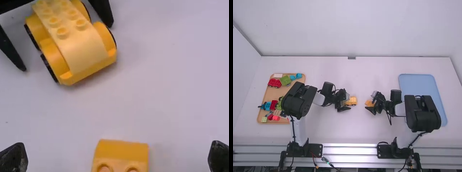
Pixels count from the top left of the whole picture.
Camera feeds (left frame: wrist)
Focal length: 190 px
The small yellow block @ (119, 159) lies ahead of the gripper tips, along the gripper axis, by 0.9 centimeters.
